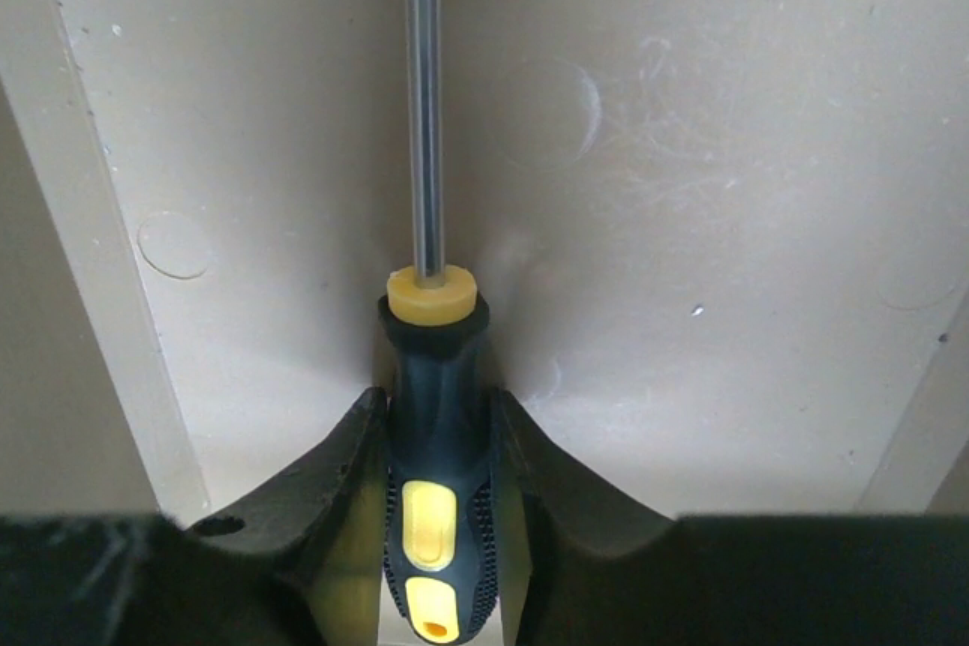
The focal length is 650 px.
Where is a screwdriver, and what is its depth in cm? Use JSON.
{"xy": [435, 317], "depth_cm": 11.5}
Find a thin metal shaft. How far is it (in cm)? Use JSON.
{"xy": [431, 246], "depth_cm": 11.6}
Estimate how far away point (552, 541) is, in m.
0.068
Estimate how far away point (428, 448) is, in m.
0.127
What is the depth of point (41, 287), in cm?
12.5
